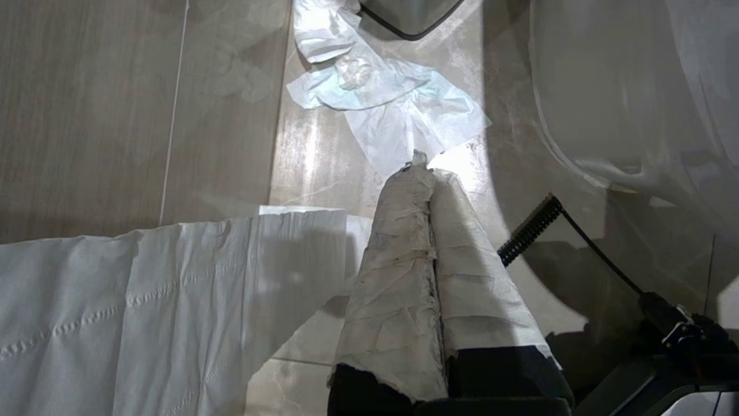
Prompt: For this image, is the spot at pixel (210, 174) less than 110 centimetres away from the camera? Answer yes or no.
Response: yes

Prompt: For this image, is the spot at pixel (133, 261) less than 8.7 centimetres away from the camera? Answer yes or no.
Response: no

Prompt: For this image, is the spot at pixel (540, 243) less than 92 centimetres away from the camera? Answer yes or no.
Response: yes

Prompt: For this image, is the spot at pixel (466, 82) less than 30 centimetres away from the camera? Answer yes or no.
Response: no

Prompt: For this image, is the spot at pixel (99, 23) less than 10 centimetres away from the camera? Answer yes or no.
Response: no

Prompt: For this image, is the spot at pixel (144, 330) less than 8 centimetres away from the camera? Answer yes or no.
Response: no

